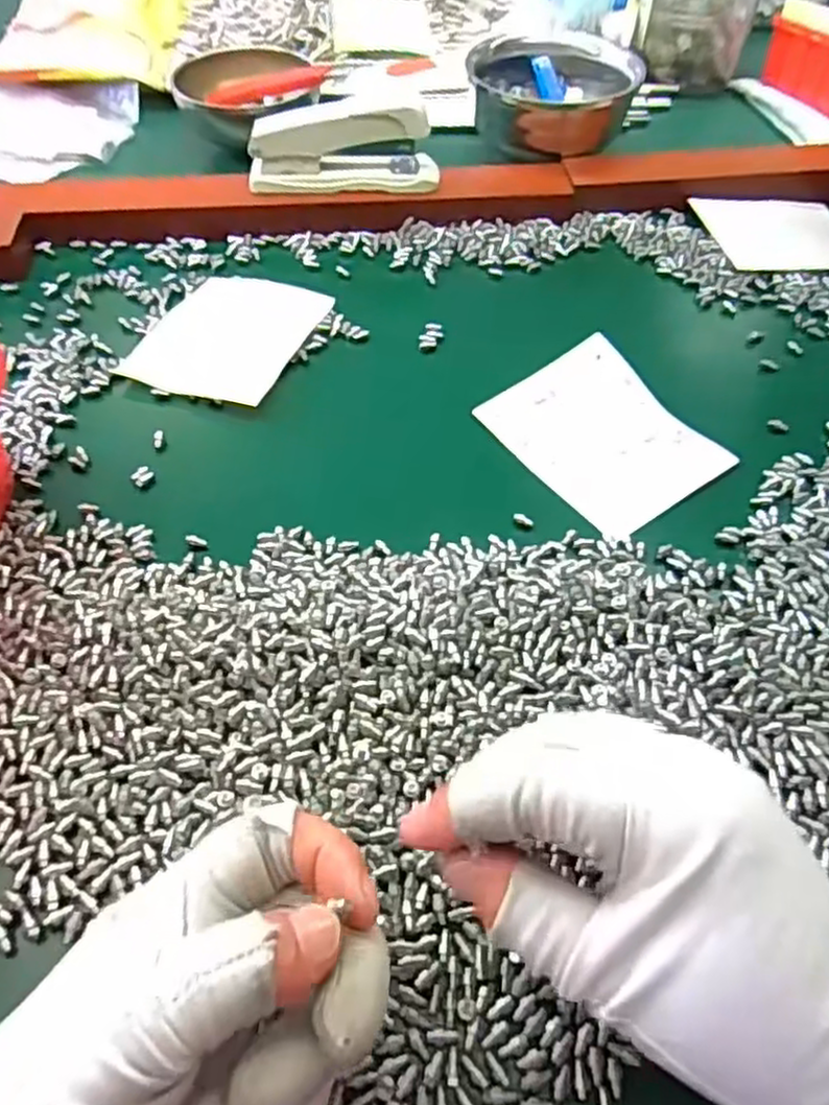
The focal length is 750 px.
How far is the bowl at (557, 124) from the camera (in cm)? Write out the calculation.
Endpoints: (467, 75), (646, 75)
Real size ≈ 13.3 cm
Size in the image = 646 - 467 = 179 px
Distance = focal length * real size / size in the image = 750 * 13.3 / 179 = 55.7 cm
